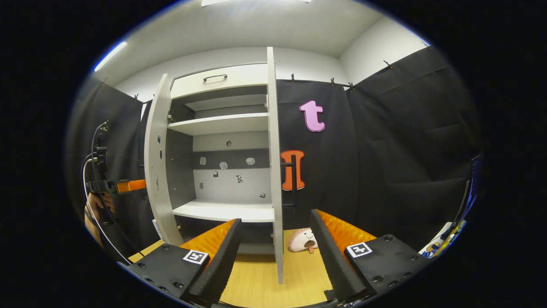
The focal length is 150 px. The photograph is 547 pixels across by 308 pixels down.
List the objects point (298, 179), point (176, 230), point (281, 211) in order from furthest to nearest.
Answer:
1. point (298, 179)
2. point (176, 230)
3. point (281, 211)

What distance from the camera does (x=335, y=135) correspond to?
4.024ft

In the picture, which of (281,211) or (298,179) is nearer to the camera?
(281,211)

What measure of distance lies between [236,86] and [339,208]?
138.2 centimetres

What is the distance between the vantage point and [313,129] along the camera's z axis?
1215mm

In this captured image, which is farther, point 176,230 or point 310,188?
point 310,188

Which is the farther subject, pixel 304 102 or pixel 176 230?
pixel 304 102

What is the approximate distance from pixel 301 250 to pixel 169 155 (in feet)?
3.643

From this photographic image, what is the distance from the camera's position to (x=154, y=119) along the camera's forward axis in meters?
0.461

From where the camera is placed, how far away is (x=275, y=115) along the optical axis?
0.936 ft

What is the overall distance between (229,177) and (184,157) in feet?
1.133

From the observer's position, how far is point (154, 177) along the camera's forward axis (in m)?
0.475

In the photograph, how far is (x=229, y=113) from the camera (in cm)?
92.2

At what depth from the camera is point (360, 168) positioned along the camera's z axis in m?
1.213

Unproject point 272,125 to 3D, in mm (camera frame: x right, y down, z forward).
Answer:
(-1, -67, 284)

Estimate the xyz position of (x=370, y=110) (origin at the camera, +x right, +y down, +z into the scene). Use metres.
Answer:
(0.955, -0.492, 1.099)

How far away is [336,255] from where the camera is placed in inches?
2.57

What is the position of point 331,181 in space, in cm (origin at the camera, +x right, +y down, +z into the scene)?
(52.3, 27.6, 117.8)

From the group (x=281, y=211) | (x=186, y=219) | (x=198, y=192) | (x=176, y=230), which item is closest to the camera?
(x=281, y=211)

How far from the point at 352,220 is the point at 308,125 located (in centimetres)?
117.4

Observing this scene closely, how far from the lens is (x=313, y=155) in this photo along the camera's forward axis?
3.902 feet

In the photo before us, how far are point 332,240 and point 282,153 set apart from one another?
1.087 metres

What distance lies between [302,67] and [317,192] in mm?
1962
